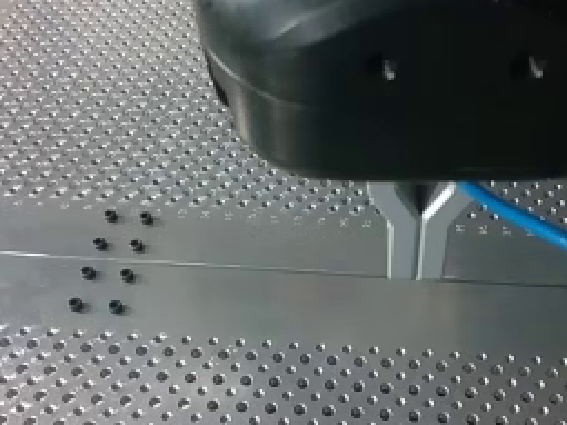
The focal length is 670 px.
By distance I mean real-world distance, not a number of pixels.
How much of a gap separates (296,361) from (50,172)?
299mm

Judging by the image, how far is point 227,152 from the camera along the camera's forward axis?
64.4 centimetres

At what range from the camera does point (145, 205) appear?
0.604 m

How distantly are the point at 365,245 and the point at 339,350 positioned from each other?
0.333 ft

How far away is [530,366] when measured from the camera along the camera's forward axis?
0.474 m

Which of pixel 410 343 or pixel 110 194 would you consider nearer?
pixel 410 343

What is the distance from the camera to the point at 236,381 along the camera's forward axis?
484 mm

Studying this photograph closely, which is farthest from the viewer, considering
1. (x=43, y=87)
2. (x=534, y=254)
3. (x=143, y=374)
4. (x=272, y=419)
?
(x=43, y=87)

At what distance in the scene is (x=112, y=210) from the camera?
60.3 centimetres

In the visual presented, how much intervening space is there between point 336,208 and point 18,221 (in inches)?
10.52

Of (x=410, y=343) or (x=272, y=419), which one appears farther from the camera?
(x=410, y=343)

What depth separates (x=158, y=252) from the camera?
0.568 m

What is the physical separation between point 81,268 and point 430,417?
299 millimetres

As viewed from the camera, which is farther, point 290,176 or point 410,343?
point 290,176

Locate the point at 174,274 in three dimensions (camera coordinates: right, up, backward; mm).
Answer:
(-86, -50, -552)

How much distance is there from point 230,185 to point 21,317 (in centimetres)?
19.8

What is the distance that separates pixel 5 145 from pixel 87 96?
0.092 metres

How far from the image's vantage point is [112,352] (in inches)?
20.07

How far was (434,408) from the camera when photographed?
1.505 feet

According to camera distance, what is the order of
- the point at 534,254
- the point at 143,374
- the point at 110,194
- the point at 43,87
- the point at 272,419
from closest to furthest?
the point at 272,419 < the point at 143,374 < the point at 534,254 < the point at 110,194 < the point at 43,87

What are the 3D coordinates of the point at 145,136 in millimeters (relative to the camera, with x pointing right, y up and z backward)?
(-129, 71, -664)

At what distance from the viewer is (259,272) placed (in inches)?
21.55

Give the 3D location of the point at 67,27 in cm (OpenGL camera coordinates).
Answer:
(-23.4, 20.2, -78.9)
